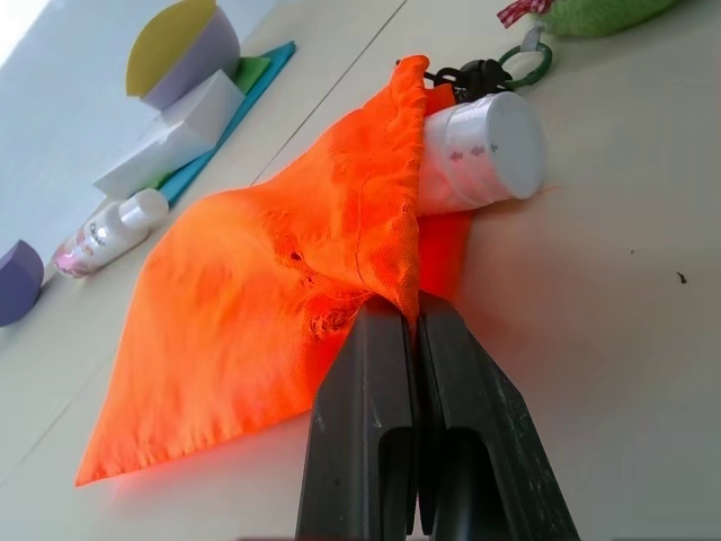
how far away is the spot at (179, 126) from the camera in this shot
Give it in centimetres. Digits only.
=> 40.4
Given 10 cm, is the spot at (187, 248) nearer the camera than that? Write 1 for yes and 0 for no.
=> 0
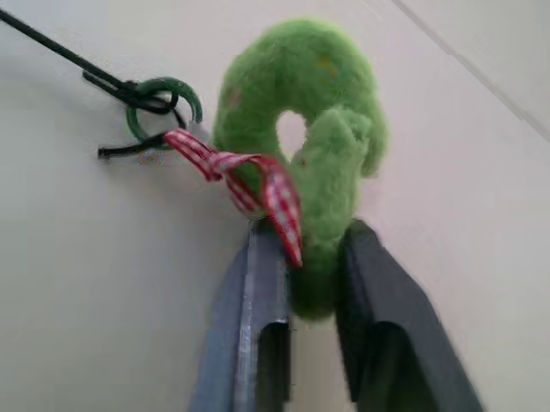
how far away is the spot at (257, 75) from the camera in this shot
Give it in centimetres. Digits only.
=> 8.5
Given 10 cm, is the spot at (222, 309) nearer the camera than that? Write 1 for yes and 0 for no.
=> 1
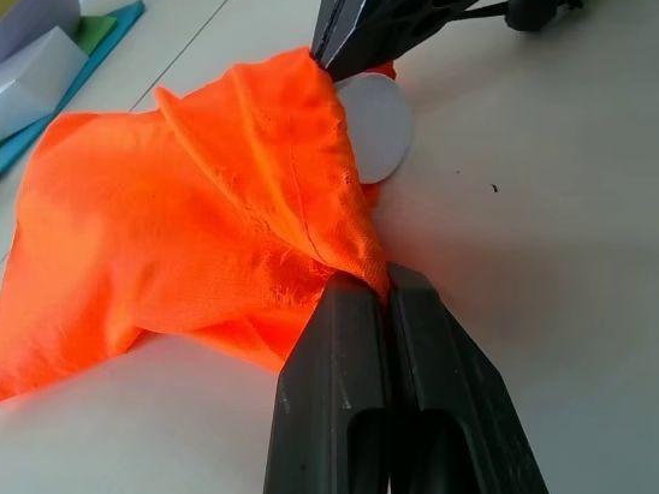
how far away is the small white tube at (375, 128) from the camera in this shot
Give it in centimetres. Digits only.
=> 13.1
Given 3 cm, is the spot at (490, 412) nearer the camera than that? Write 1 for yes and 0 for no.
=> 0
